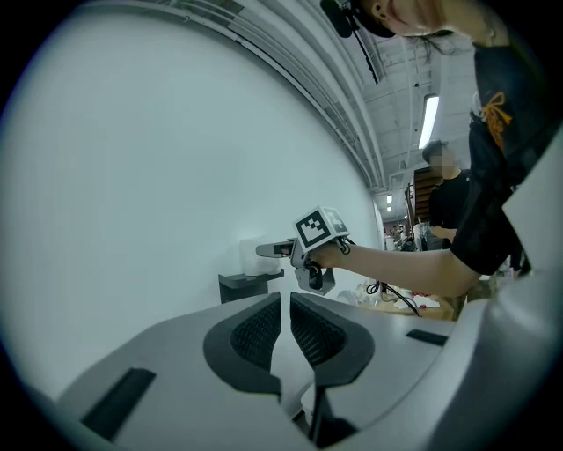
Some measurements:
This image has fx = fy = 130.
Measured from the camera, the farther of the holder seen at column 248, row 284 and the surface at column 353, row 230 is the surface at column 353, row 230.
distance from the surface at column 343, row 125 to the holder seen at column 248, row 284 is roughly 2097 mm
The surface at column 282, row 162 sits 627 mm from the camera.
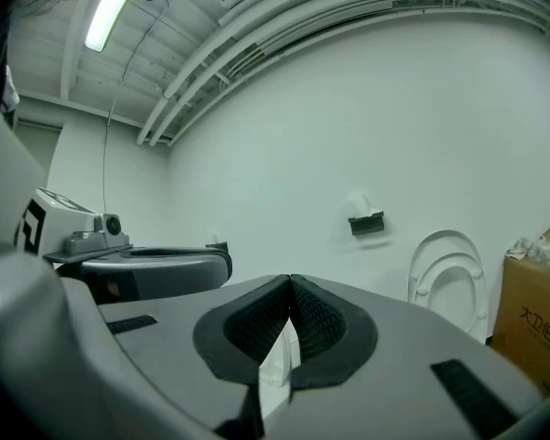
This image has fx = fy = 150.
Measured from the camera, the farther of the surface at column 229, row 86 and the wall holder seen at column 367, row 223 is the surface at column 229, row 86.
distance from the toilet paper roll seen at column 358, row 204 to the wall holder seen at column 367, row 223 is roughly 135 mm
The surface at column 218, row 227 sits 1358 mm from the camera.
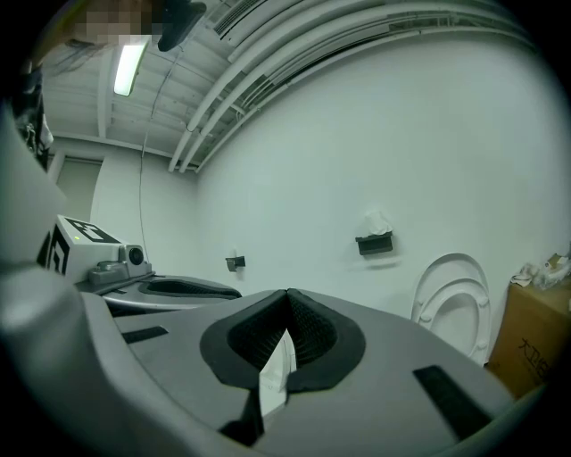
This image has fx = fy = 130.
Measured from the camera, the farther of the black wall holder seen at column 374, row 244 and the surface at column 343, row 276 is the surface at column 343, row 276.
distance from the black wall holder seen at column 374, row 244 to the surface at column 343, row 276 is roughly 256 mm
The surface at column 244, row 275 sits 1264 mm from the camera.
